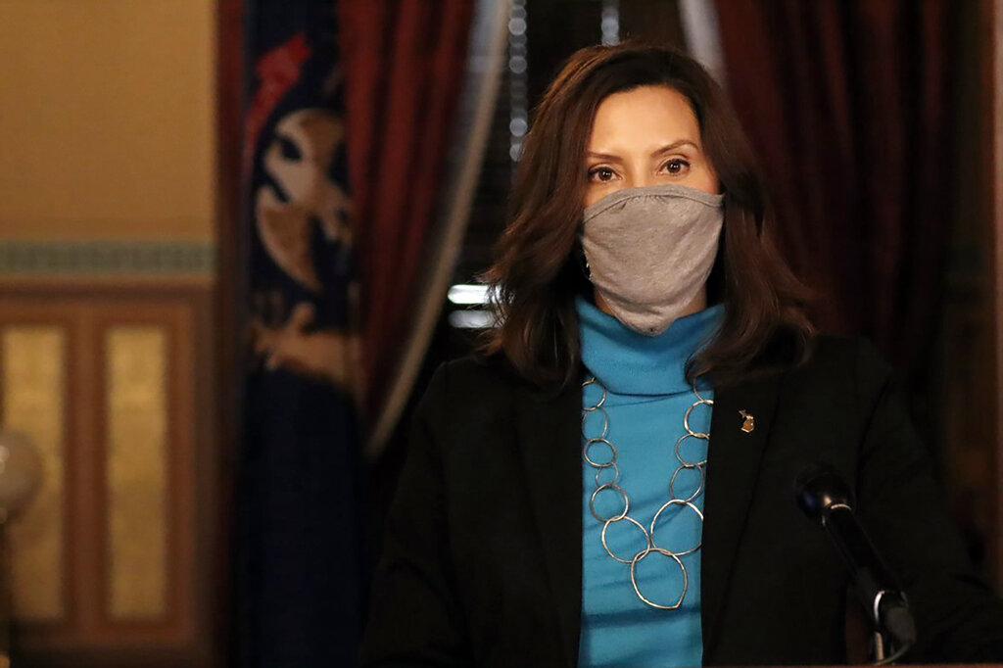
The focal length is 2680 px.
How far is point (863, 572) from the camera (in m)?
2.225
